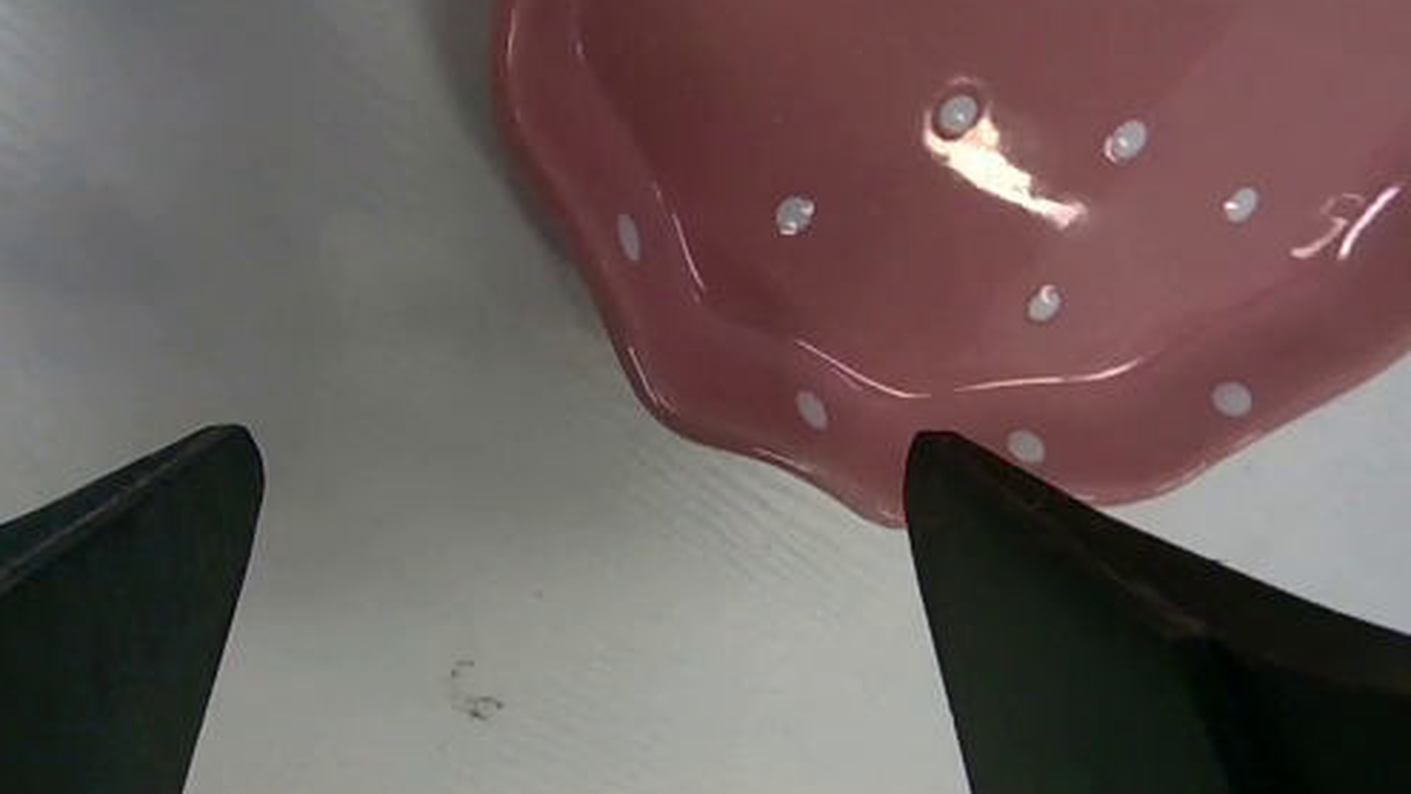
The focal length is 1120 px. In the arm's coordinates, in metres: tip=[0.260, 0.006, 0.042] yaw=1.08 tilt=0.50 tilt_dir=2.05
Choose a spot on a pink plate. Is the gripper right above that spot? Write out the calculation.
Pink plate: pixel (1023, 41)
Spot straight below the gripper: (529, 342)
Gap right in the image ≈ 0.073 m
Gap up in the image ≈ 0.045 m
Image right, in the arm's axes = (cos(yaw), sin(yaw)) = (cos(1.08), sin(1.08)) = (0.471, 0.882)
Image up, in the arm's axes = (-sin(yaw), cos(yaw)) = (-0.882, 0.471)
Move = gap right * image right + gap up * image up = 0.073 * (0.471, 0.882) + 0.045 * (-0.882, 0.471) = (-0.005, 0.086) m
Goal = tip + move = (0.260, 0.006) + (-0.005, 0.086) = (0.255, 0.092) m
Length of the move = sqrt((-0.005)^2 + 0.086^2) = 0.086 m
Lined up (within 0.02 m)? 0.086 >= 0.02, so no
